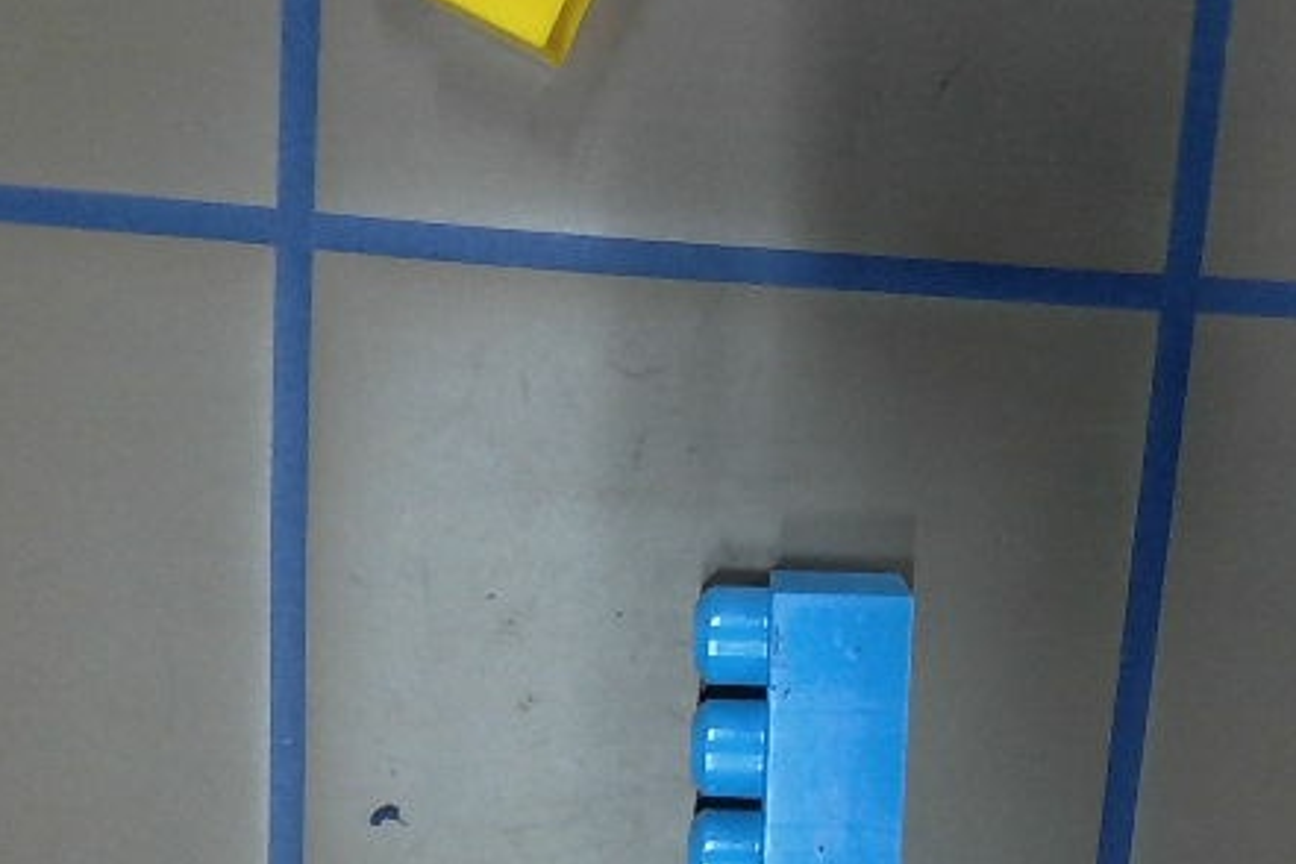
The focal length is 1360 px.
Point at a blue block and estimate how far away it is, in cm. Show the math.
Location: (803, 742)
Edge pixels: (691, 747), (906, 757)
Apparent size = sqrt((906 - 691)^2 + (757 - 747)^2) = 215 px
Real size ≈ 5.7 cm
Depth = focal length * real size / apparent size = 1360 * 5.7 / 215 = 36.1 cm
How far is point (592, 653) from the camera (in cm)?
38.6
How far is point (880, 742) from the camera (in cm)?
36.0
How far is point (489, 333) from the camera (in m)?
0.369
